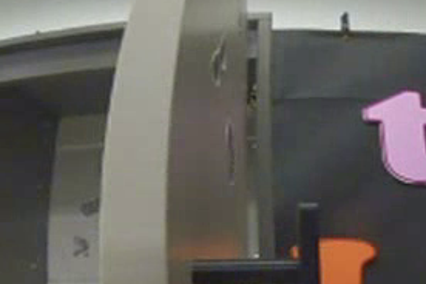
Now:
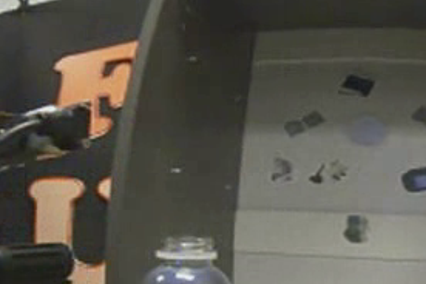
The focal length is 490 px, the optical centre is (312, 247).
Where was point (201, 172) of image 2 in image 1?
[2, 255]
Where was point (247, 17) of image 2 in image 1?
[46, 109]
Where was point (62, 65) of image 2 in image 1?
out of view
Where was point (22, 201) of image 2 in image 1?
out of view
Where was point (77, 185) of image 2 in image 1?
out of view
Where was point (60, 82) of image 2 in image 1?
out of view
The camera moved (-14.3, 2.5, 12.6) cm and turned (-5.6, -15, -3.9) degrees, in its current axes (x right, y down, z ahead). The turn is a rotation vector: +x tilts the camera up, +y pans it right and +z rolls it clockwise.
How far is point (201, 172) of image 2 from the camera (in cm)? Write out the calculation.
Same point in image 1: (2, 255)
Lens distortion: too large to triangulate
Estimated depth ≈ 59.7 cm
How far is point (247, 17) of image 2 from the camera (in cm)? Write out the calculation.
Same point in image 1: (46, 109)
Lens distortion: too large to triangulate
Estimated depth ≈ 65.3 cm
